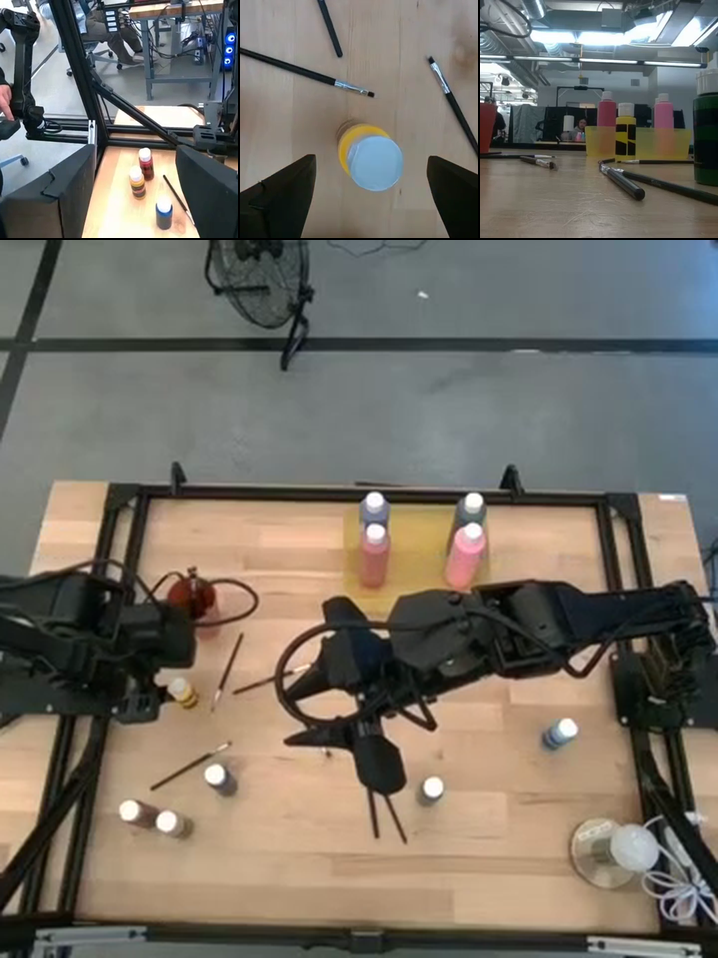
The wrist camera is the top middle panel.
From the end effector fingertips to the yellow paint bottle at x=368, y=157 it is 0.2 in.
